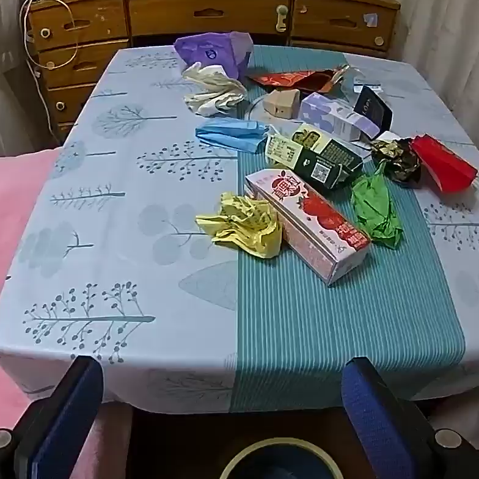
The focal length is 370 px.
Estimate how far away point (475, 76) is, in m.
0.65
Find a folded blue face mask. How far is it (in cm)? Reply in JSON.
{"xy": [230, 137], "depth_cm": 48.6}
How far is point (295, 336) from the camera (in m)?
0.34
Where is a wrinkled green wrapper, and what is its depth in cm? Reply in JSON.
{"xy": [377, 210], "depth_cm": 37.1}
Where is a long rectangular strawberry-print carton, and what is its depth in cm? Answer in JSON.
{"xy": [313, 222], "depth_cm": 35.9}
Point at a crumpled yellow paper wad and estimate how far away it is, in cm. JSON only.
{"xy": [242, 225], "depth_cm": 36.8}
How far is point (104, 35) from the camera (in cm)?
104.6
